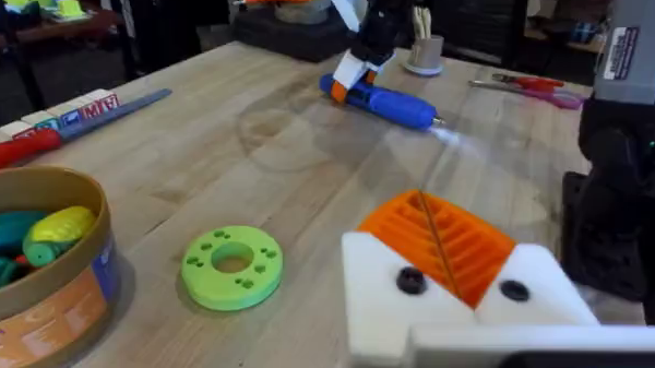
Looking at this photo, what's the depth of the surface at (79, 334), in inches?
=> 10.9 in
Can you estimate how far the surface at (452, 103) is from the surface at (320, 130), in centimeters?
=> 26.6 cm
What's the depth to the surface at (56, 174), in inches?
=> 12.4 in
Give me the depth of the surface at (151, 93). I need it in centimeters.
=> 66.7 cm
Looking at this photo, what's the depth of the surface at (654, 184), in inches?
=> 13.9 in
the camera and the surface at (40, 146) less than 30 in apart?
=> yes
